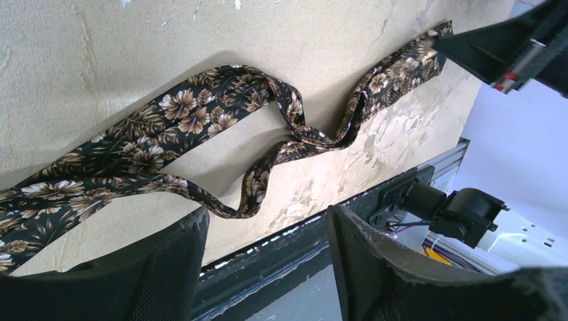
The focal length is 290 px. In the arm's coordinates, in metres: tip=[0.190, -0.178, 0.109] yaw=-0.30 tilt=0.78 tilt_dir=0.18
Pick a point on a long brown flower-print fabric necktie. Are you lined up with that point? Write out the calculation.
Long brown flower-print fabric necktie: at (203, 93)
Where the gripper would land if it went straight down: (191, 148)
Error right in the picture ~ 0.016 m
Error up in the picture ~ 0.039 m
Picture right, in the arm's axes = (cos(yaw), sin(yaw)) = (cos(-0.30), sin(-0.30)) = (0.955, -0.296)
Picture up, in the arm's axes = (-sin(yaw), cos(yaw)) = (0.296, 0.955)
Move = error right * picture right + error up * picture up = 0.016 * (0.955, -0.296) + 0.039 * (0.296, 0.955) = (0.027, 0.033) m
Goal = tip + move = (0.190, -0.178) + (0.027, 0.033) = (0.217, -0.145) m
Length of the move = sqrt(0.027**2 + 0.033**2) = 0.043 m
Lined up (within 0.02 m)? 0.043 >= 0.02, so no
